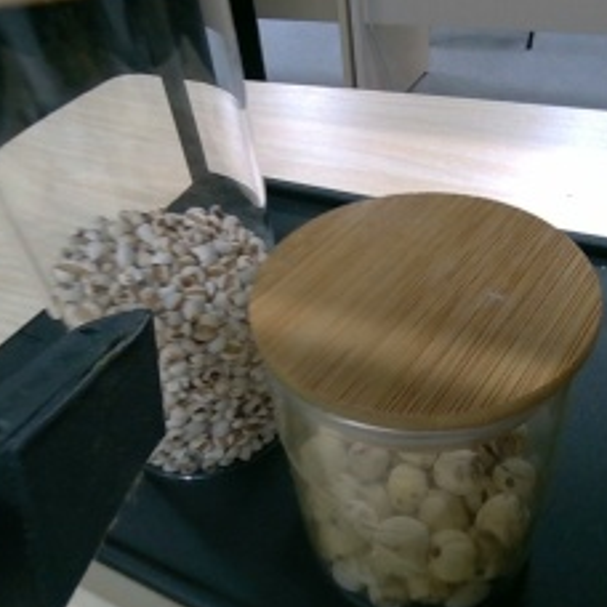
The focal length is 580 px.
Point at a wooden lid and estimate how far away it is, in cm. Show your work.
Location: (427, 304)
Edges: (251, 312), (600, 312)
Apparent size = 600 − 251 = 349 px
Physical size ≈ 7.3 cm
Distance = focal length × physical size ÷ apparent size = 580 × 7.3 ÷ 349 = 12.1 cm
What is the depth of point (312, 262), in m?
0.138
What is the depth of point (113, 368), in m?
0.079
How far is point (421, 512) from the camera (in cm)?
12.0
